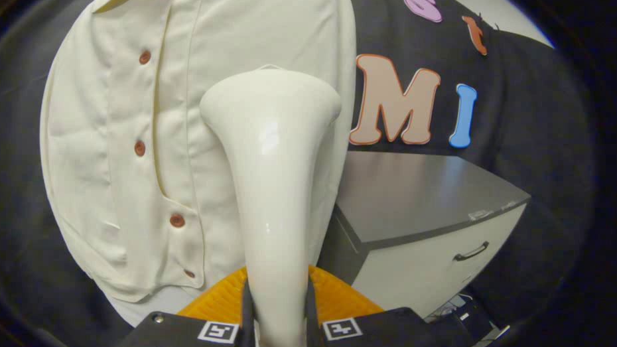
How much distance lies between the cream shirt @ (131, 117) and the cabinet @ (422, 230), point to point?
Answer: 325 mm
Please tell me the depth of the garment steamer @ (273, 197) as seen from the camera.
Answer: 112 mm
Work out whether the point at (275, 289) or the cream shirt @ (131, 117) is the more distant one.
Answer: the cream shirt @ (131, 117)
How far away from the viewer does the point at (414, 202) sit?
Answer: 273 mm
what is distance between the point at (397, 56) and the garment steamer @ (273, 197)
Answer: 667 mm
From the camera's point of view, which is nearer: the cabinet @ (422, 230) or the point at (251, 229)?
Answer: the point at (251, 229)
